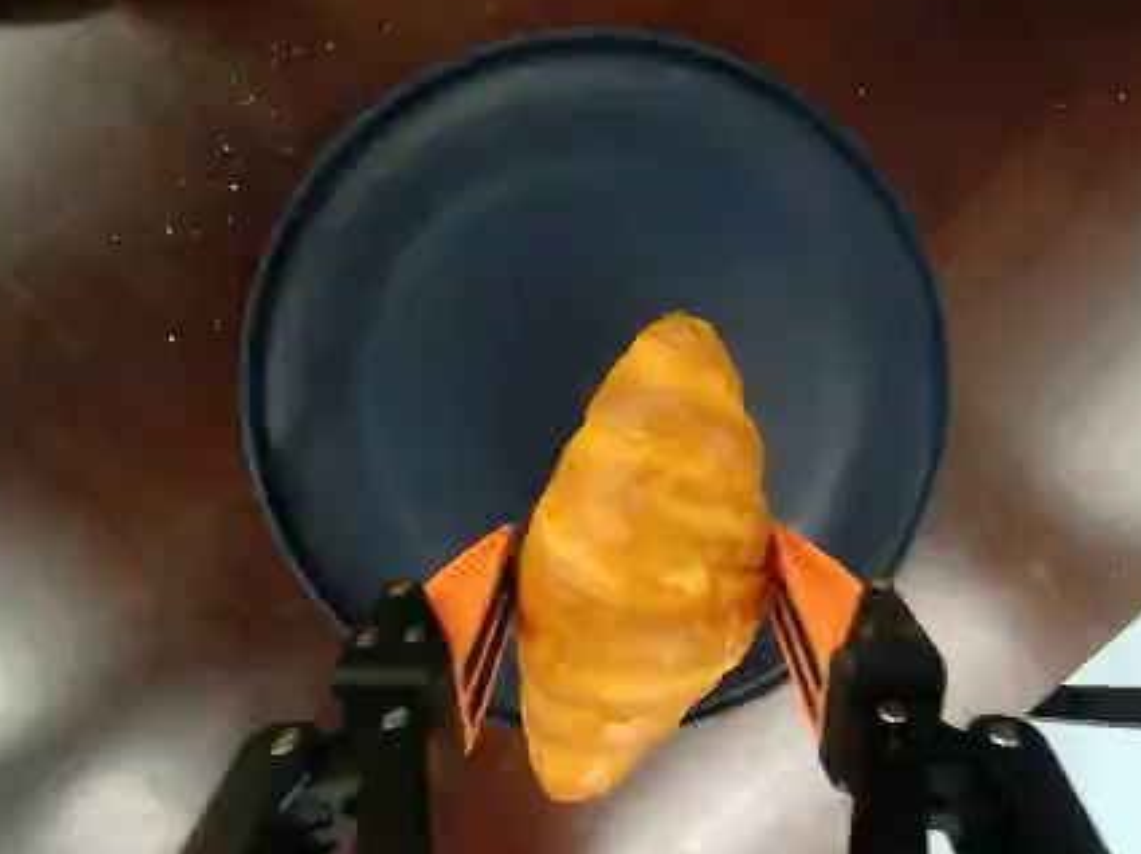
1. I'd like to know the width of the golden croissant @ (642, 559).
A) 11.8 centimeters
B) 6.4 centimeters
B
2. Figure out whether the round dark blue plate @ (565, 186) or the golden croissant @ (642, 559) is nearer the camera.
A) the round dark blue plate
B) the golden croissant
B
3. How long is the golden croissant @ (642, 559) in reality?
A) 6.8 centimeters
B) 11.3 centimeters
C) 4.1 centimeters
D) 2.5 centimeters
B
